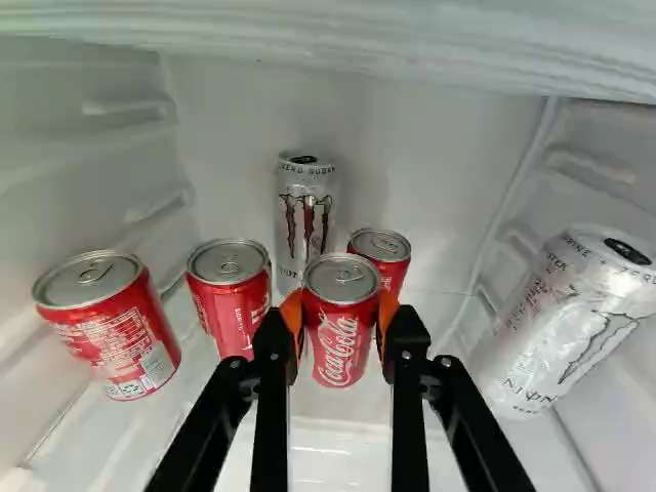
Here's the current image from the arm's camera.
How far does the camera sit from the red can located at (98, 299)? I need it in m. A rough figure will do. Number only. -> 0.14
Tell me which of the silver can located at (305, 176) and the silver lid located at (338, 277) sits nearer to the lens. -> silver lid
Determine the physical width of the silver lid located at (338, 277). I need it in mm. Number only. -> 47
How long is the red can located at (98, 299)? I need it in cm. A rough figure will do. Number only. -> 11
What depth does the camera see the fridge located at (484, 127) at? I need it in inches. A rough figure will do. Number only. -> 10
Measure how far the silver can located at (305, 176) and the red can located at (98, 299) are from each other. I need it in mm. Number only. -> 158
